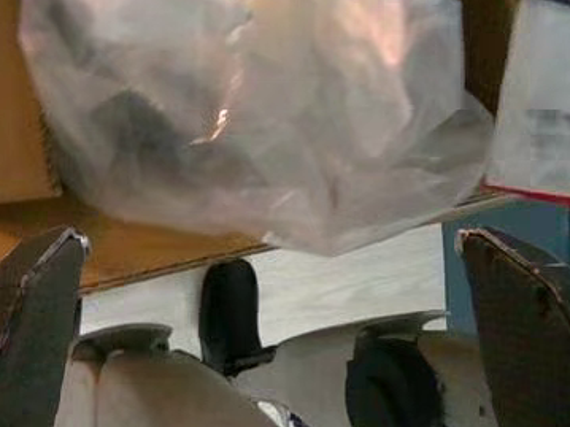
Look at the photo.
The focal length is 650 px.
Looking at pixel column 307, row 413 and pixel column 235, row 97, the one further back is pixel column 307, row 413.
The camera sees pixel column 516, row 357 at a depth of 96mm.
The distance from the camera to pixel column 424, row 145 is 332mm.
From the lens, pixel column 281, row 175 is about 302mm away.
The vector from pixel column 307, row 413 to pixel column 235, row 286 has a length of 245mm.
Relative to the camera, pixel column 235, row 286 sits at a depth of 698mm.
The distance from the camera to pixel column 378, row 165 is 317mm.
